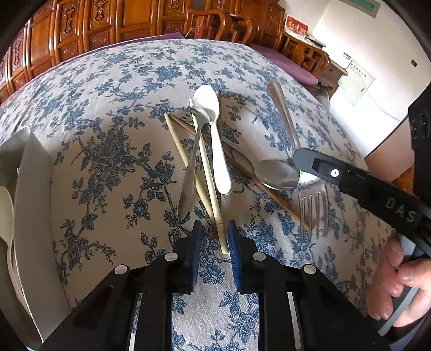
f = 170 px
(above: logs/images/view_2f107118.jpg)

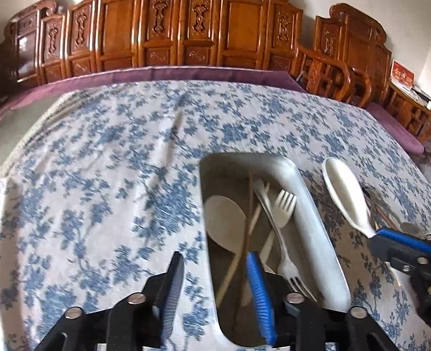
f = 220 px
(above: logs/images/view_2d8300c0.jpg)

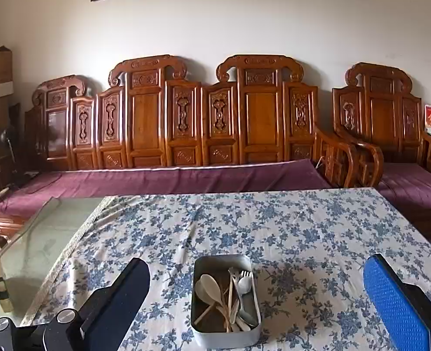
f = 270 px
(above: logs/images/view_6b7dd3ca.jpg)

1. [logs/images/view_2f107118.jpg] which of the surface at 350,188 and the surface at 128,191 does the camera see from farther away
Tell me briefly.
Probably the surface at 128,191.
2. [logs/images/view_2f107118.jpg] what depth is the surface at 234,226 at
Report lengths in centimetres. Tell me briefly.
It's roughly 11.0 cm from the lens.
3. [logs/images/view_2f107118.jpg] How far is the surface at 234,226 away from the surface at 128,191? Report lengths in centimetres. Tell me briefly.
My estimate is 9.4 cm.
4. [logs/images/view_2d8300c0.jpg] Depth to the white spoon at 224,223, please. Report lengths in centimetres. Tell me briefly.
The white spoon at 224,223 sits about 21.7 cm away.
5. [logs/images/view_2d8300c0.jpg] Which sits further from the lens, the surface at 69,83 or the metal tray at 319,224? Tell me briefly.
That would be the surface at 69,83.
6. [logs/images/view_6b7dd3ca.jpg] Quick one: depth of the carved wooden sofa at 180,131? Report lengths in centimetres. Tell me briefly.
Looks like 158.7 cm.
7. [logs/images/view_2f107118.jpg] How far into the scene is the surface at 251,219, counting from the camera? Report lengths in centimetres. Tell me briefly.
That's 14.4 cm.
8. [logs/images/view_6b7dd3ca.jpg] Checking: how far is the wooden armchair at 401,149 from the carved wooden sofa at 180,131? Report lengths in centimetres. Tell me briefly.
It comes to 144.9 cm.
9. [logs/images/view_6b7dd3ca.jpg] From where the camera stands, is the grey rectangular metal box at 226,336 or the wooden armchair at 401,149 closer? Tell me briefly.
The grey rectangular metal box sits closer.
